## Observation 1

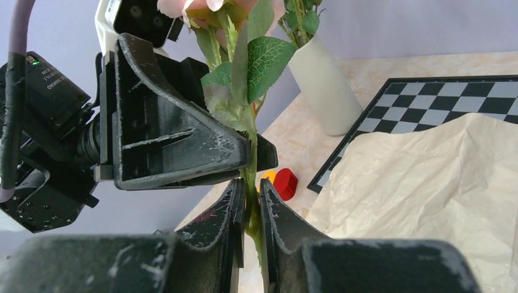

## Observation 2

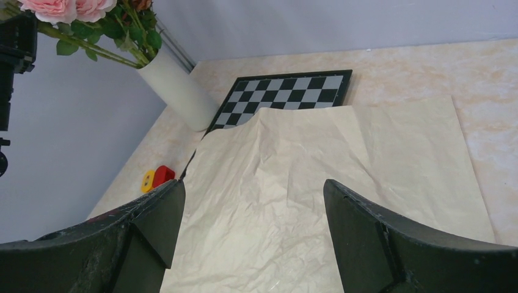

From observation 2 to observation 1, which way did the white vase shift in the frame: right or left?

Right.

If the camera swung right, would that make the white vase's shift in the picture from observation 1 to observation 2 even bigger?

Yes.

